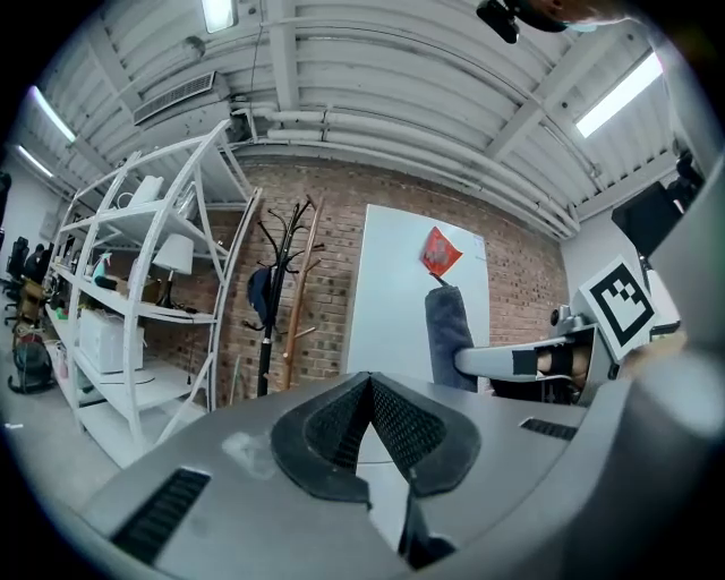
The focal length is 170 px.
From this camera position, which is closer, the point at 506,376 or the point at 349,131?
the point at 506,376

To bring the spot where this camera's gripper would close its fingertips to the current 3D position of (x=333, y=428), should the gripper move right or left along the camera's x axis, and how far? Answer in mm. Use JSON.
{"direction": "left", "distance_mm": 24}

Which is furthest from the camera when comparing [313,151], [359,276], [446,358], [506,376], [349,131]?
[313,151]

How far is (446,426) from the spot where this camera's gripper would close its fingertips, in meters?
0.06

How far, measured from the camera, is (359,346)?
462mm

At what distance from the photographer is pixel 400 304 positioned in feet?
1.66

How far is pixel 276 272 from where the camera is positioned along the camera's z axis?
0.81 metres

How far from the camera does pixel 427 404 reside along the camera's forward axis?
0.06 metres

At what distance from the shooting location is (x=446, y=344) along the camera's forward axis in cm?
16.1

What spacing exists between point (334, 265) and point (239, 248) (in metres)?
0.71

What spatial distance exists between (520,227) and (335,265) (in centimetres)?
225.2

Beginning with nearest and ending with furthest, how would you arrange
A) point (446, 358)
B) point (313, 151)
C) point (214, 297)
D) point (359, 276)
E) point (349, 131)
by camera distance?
point (446, 358), point (359, 276), point (214, 297), point (349, 131), point (313, 151)

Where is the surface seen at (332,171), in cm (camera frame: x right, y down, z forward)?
(-30.4, -103.6, 131.4)

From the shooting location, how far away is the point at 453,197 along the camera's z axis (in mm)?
1495

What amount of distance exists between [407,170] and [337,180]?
69.0 cm

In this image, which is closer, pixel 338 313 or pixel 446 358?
pixel 446 358

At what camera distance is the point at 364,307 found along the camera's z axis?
48.6cm

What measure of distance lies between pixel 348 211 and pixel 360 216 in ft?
0.35

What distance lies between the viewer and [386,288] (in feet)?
1.67

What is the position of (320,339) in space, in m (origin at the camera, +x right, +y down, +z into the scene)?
(-0.296, 0.308, 1.034)

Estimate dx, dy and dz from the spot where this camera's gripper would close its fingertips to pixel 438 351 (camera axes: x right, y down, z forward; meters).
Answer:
(0.066, 0.010, 0.055)

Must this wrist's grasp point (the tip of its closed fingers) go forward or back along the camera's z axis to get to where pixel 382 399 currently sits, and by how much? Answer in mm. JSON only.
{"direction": "back", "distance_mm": 22}

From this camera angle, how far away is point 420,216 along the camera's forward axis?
1.922 ft

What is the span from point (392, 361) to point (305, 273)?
0.50m

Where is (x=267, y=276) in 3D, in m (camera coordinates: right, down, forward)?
(-0.498, -0.066, 0.792)

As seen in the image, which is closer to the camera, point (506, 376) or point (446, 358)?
point (506, 376)

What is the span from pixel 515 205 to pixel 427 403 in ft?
7.94
